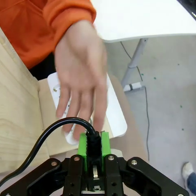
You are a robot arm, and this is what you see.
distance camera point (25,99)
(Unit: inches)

roughly 10.2 in

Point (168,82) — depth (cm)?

roughly 148.8 cm

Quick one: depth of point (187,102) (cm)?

roughly 141.6 cm

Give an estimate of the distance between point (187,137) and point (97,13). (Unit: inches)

roughly 54.5 in

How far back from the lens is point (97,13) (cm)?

roughly 57.0 cm

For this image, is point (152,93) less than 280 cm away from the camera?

yes

